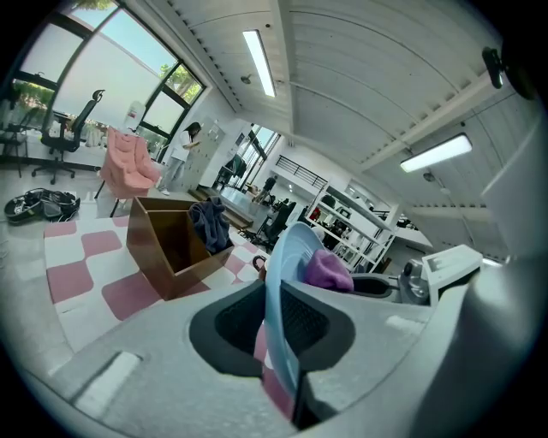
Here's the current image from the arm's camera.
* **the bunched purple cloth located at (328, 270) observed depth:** 0.15 meters
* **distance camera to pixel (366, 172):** 2.67 meters
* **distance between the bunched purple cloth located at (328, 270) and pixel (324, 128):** 3.13 meters
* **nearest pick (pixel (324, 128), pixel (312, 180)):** pixel (324, 128)
